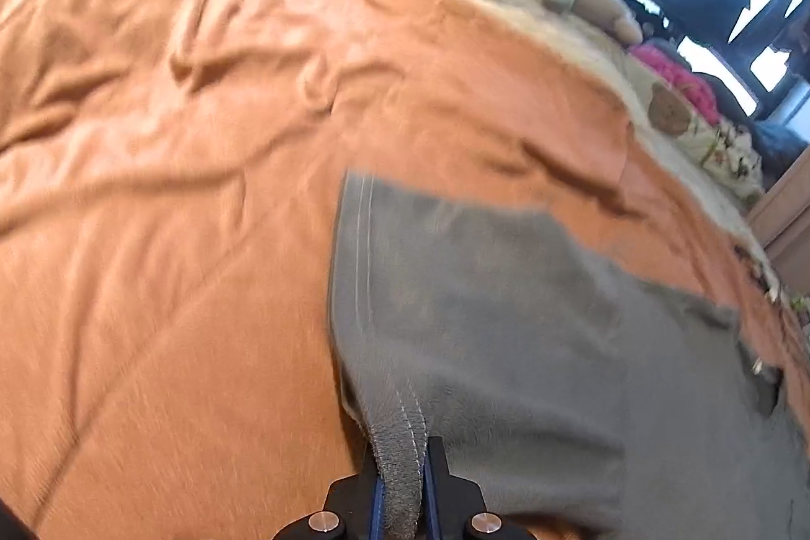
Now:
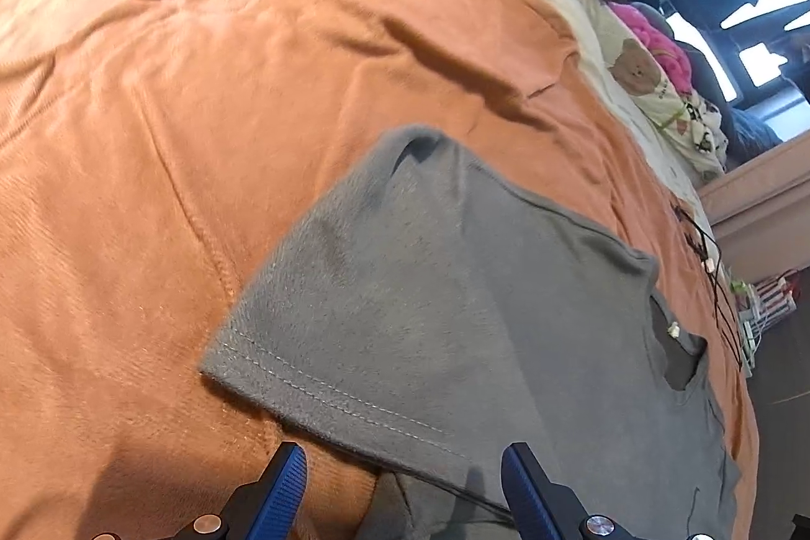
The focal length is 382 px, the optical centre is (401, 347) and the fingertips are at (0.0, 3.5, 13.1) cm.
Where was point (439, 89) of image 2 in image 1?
[569, 201]
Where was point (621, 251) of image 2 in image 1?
[714, 312]
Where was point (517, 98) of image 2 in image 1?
[620, 197]
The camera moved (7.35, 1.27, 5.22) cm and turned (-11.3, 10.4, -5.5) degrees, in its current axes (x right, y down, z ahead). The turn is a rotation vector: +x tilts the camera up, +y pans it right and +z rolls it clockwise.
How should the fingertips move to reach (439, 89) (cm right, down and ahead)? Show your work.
Same point in image 1: (569, 201)
Lens distortion: too large to triangulate
Depth by eye ≈ 21.0 cm
Right of the camera ≈ 2.6 cm
Down from the camera ≈ -17.1 cm
From the fingertips = (right, down, depth) - fingertips = (2.6, -17.1, 21.0) - (0.0, 3.5, 13.1) = (2.6, -20.6, 7.9) cm
Between the fingers? no
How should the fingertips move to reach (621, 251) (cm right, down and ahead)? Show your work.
Same point in image 1: (714, 312)
Lens distortion: too large to triangulate
Depth by eye ≈ 25.9 cm
Right of the camera ≈ 17.5 cm
Down from the camera ≈ -7.6 cm
From the fingertips = (right, down, depth) - fingertips = (17.5, -7.6, 25.9) - (0.0, 3.5, 13.1) = (17.5, -11.1, 12.8) cm
Between the fingers? no
